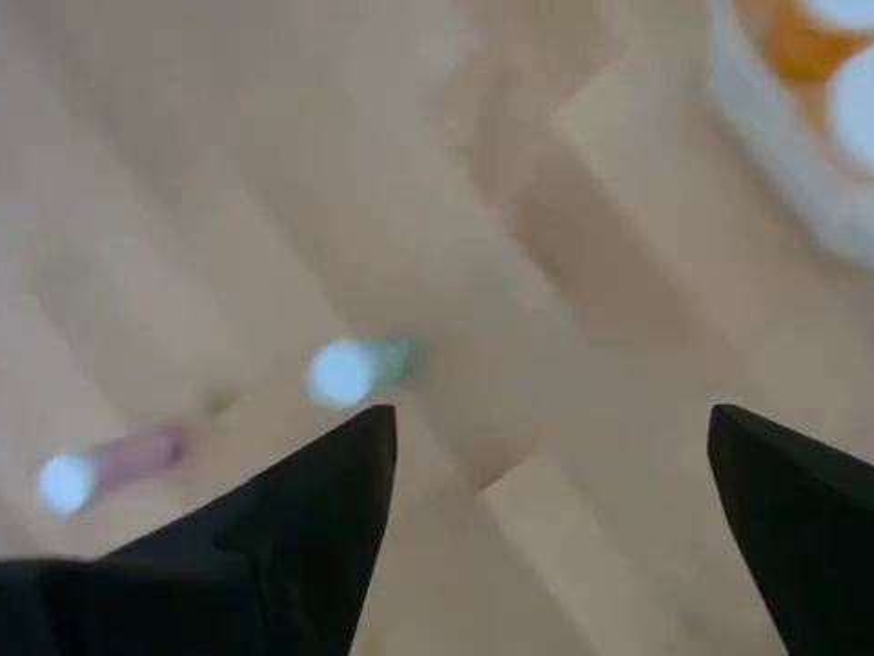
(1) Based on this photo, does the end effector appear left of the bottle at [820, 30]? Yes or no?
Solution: Yes
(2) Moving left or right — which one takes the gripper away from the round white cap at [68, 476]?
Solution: Right
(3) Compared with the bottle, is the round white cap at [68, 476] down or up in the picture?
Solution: Down
